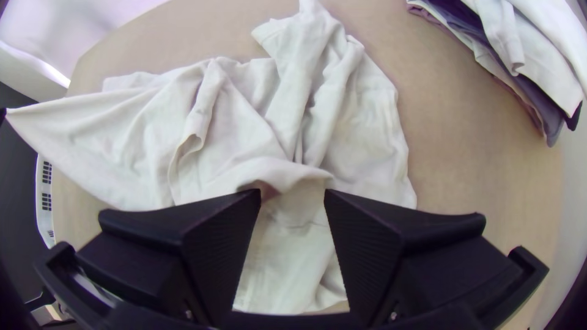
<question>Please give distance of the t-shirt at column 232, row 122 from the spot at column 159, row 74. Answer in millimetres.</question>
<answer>Approximately 180 millimetres.</answer>
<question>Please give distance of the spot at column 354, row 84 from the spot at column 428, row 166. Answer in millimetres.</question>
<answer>Approximately 105 millimetres.</answer>
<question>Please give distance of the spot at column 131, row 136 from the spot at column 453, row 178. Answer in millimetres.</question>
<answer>Approximately 346 millimetres.</answer>
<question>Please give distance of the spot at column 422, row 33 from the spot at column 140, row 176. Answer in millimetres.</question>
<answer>Approximately 370 millimetres.</answer>
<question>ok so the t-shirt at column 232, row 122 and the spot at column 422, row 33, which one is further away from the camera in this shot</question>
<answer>Farther: the spot at column 422, row 33</answer>
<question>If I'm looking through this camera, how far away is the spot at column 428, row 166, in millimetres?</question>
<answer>170 millimetres, roughly.</answer>
